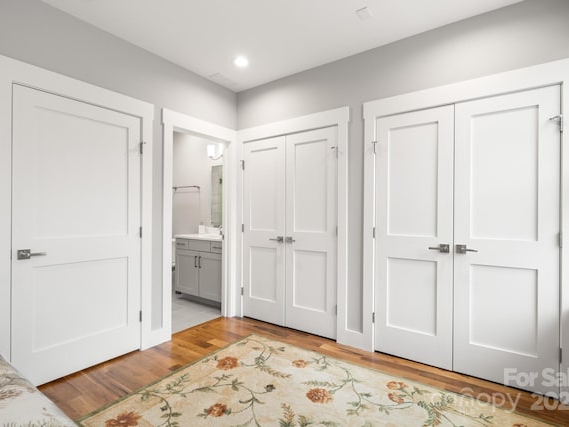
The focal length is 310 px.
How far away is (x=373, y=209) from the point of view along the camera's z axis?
2.79 metres

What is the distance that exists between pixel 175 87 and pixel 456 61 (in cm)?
252

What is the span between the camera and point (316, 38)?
2.67 meters

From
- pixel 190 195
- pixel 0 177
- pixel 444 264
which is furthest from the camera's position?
pixel 190 195

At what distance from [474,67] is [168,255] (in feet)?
10.0

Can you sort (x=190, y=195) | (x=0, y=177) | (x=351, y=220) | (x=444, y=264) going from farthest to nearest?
(x=190, y=195) → (x=351, y=220) → (x=444, y=264) → (x=0, y=177)

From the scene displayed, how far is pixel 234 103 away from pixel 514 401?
376cm

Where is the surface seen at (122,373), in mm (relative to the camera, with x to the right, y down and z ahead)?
(-1248, 1233, 2417)

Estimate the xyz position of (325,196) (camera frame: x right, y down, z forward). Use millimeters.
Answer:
(411, -170, 3118)

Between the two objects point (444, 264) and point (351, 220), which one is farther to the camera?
point (351, 220)

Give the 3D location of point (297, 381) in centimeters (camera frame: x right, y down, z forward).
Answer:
(10, 123, 228)

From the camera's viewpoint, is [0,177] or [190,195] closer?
[0,177]

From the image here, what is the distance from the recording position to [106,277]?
2.62 metres

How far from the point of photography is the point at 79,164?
244 centimetres

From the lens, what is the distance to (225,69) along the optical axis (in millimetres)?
3214

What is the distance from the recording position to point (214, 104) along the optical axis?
353 centimetres

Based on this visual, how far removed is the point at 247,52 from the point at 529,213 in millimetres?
2639

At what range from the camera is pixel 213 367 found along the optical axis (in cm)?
249

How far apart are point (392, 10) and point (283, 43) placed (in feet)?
3.03

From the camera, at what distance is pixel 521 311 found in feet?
7.16

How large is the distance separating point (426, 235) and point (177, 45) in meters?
2.71

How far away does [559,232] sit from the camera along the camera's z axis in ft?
6.77

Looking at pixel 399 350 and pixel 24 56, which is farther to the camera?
pixel 399 350
